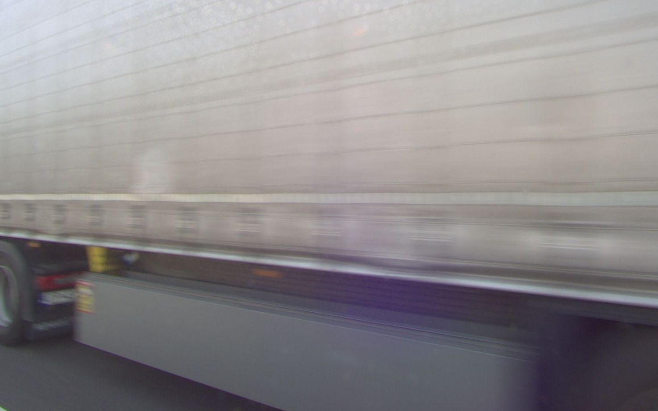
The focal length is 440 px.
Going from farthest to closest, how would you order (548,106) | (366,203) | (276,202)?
(276,202) → (366,203) → (548,106)

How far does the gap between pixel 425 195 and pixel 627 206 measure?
2.50ft

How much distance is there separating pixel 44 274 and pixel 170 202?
7.20ft

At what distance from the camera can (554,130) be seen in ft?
5.37

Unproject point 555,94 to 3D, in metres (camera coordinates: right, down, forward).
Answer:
(0.89, -0.42, 1.66)

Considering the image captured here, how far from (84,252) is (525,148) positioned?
15.2 ft

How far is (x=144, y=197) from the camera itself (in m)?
3.19

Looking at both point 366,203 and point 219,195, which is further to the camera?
point 219,195

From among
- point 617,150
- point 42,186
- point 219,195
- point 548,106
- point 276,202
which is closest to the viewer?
point 617,150

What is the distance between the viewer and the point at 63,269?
441cm

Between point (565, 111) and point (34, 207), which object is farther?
point (34, 207)

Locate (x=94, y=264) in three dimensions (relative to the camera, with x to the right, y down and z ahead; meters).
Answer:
(-2.40, 0.58, 4.62)

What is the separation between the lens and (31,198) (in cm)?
419

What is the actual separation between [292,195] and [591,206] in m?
1.39

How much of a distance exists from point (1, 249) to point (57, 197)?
130 centimetres

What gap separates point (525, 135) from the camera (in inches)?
67.5

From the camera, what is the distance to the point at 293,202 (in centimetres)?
225

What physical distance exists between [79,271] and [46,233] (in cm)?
61

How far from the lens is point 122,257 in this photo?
409 centimetres

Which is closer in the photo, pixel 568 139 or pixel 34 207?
pixel 568 139

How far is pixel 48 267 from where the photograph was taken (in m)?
4.28

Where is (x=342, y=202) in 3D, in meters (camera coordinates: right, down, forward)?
(0.07, -0.01, 2.11)

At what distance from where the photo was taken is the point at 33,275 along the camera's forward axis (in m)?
4.27
